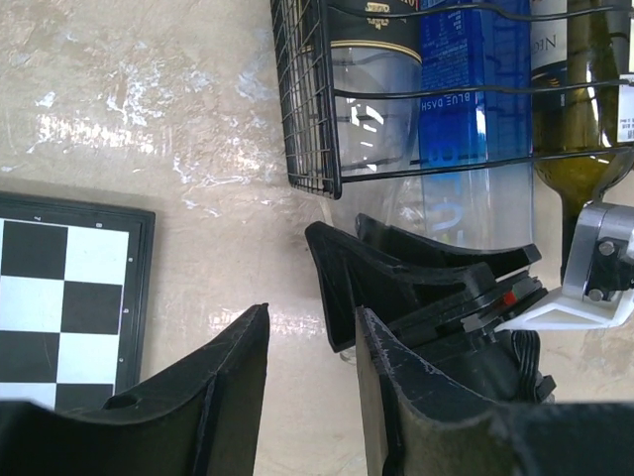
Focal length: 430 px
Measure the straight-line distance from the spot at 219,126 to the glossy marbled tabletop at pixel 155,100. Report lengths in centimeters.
The distance is about 4.5 cm.
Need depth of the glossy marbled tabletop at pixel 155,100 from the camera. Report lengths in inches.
Close to 11.7 in.
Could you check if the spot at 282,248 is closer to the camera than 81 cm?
Yes.
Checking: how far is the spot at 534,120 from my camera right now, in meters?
Close to 0.321 m.
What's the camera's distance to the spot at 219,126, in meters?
0.308 m, roughly.
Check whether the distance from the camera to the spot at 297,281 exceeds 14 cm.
Yes.
